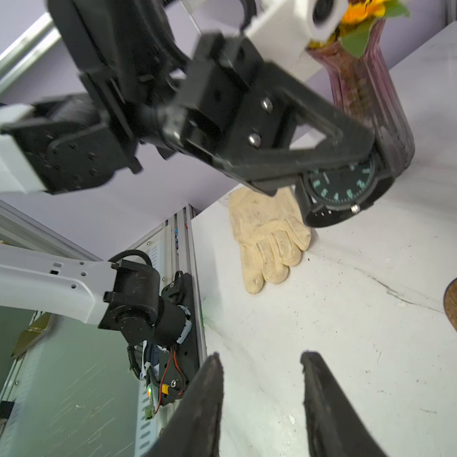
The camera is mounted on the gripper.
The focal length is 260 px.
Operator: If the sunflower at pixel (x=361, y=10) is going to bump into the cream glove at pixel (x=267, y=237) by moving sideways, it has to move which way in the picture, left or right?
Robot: left
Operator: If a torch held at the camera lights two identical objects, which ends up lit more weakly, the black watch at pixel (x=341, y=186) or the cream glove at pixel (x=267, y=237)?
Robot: the cream glove
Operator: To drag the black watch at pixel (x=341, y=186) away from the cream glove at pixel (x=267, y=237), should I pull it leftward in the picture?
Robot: no
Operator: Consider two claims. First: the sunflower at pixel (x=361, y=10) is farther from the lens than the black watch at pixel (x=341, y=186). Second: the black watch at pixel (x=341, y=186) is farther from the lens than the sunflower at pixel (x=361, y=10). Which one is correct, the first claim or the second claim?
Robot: the first claim
